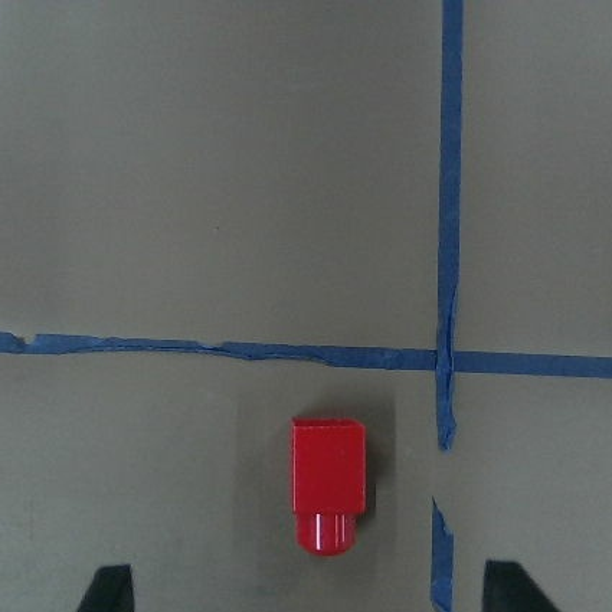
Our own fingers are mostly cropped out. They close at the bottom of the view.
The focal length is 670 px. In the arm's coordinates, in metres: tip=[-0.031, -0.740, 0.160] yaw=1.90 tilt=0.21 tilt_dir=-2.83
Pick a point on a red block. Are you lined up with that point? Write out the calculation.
Red block: at (329, 447)
Spot straight below the gripper: (282, 502)
Gap right in the picture ≈ 0.019 m
Gap up in the picture ≈ 0.027 m
Picture right, in the arm's axes = (cos(yaw), sin(yaw)) = (cos(1.90), sin(1.90)) = (-0.323, 0.946)
Picture up, in the arm's axes = (-sin(yaw), cos(yaw)) = (-0.946, -0.323)
Move = gap right × picture right + gap up × picture up = 0.019 × (-0.323, 0.946) + 0.027 × (-0.946, -0.323) = (-0.032, 0.009) m
New position = tip + move = (-0.031, -0.740) + (-0.032, 0.009) = (-0.063, -0.731) m
Distance to move = √((-0.032)² + 0.009²) = 0.033 m
Lined up (within 0.02 m)? 0.033 ≥ 0.02, so no
